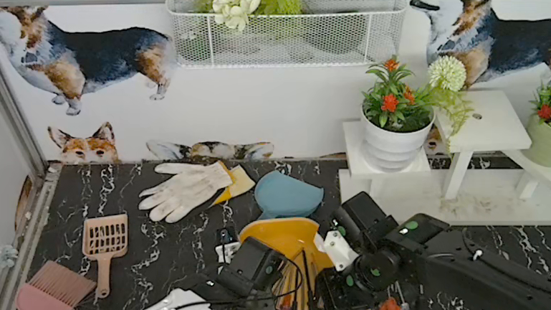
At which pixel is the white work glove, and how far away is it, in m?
(170, 199), 1.139 m
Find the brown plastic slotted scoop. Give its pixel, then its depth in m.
(104, 238), 1.105 m
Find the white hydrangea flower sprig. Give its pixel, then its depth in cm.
(443, 95), 91.7 cm
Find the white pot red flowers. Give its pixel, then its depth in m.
(387, 149), 0.946 m
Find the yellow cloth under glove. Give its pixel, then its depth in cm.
(239, 181), 119.3 cm
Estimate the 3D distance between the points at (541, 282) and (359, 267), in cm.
27.0
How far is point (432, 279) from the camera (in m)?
0.605
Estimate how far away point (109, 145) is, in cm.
123.9
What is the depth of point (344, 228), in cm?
73.7
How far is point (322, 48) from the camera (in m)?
0.990
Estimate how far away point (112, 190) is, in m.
1.198
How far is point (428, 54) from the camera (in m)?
1.077
